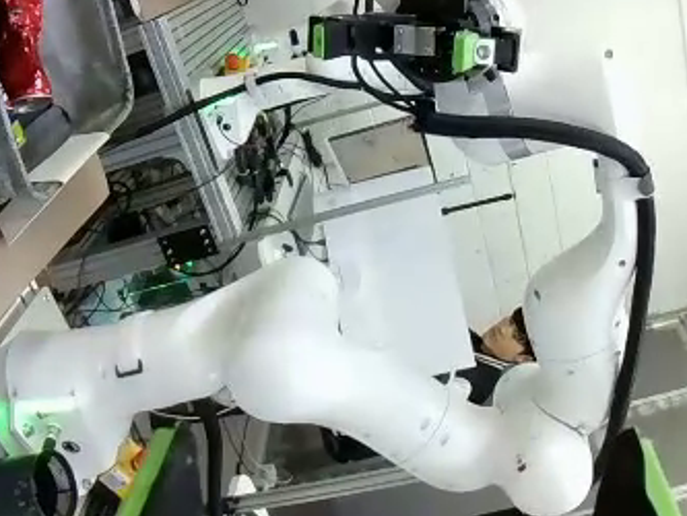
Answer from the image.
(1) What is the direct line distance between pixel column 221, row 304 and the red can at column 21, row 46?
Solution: 35.8 centimetres.
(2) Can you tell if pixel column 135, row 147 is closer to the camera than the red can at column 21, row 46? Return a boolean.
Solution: False
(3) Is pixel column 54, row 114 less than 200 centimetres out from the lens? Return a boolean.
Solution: True
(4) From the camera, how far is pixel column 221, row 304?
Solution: 83.7 centimetres.
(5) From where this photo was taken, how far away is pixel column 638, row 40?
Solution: 340.1 centimetres.
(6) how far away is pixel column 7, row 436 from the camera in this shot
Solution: 79.6 centimetres.
